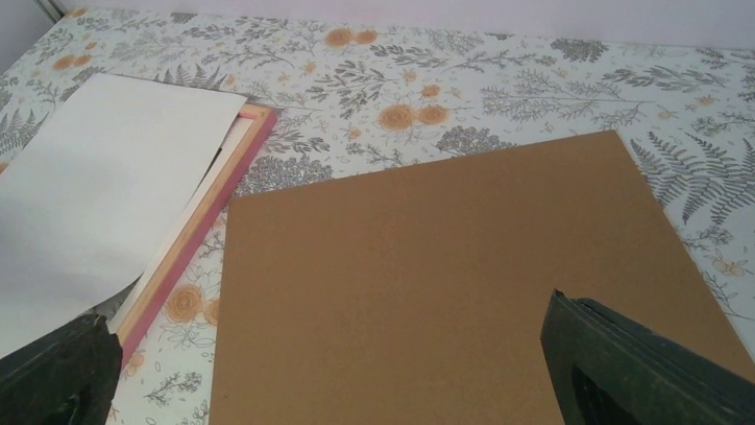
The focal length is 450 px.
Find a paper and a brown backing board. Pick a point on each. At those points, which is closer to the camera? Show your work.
Paper: at (57, 237), depth ≈ 53.7 cm
Brown backing board: at (398, 267), depth ≈ 40.9 cm
Compare the depths: 40.9 < 53.7
Closer: brown backing board
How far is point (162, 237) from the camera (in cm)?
49.9
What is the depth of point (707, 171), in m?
0.395
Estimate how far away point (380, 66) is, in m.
0.575
